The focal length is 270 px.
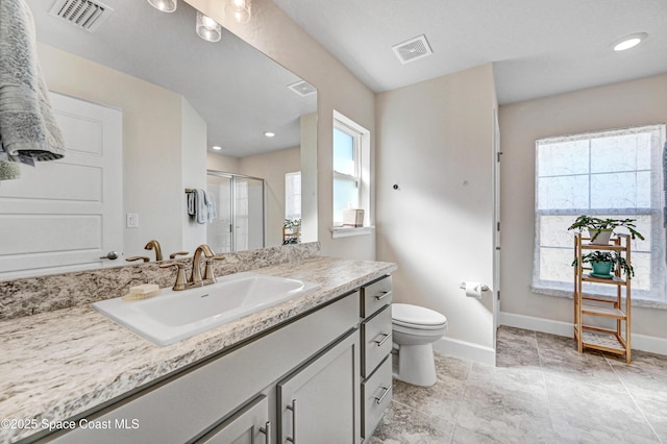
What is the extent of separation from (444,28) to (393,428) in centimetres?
245

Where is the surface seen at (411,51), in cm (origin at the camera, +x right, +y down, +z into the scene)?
(57, -126, 202)

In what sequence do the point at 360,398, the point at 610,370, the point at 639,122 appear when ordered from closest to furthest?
the point at 360,398 → the point at 610,370 → the point at 639,122

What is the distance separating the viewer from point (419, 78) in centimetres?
241

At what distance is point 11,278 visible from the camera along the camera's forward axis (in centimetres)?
76

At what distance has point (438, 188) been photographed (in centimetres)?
239

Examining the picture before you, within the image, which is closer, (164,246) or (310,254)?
(164,246)

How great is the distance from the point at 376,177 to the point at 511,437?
210 cm

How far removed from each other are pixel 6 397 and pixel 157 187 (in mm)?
783

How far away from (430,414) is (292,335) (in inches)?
50.9

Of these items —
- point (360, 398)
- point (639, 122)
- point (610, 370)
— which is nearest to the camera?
point (360, 398)

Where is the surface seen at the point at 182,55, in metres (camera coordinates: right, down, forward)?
(-0.64, -0.70, 1.15)

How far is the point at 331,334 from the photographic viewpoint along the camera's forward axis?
3.42ft

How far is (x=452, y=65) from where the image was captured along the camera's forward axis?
7.18 ft

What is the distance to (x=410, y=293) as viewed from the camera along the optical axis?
2.55m

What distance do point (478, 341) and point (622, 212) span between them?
1799 millimetres

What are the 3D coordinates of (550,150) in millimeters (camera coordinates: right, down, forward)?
(2204, -724, 2764)

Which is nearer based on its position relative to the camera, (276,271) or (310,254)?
(276,271)

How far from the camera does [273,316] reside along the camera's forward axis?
76cm

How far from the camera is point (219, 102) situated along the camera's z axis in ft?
4.30

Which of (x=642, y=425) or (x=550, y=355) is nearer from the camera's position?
(x=642, y=425)

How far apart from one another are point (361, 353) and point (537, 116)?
9.99 ft

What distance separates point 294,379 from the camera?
0.85 metres
